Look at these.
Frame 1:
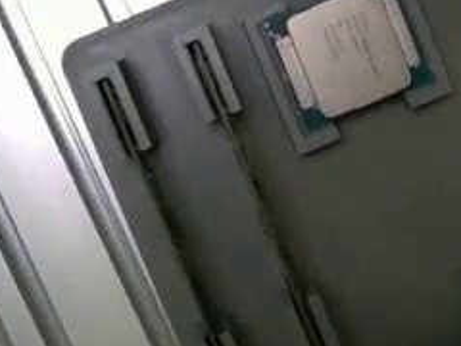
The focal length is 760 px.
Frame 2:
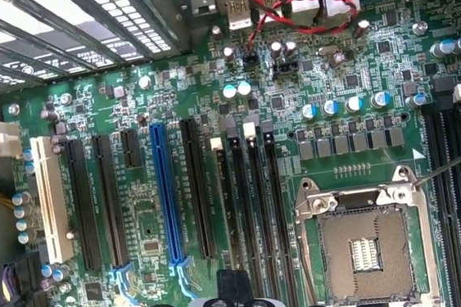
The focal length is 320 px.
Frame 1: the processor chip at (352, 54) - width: 1.7 in
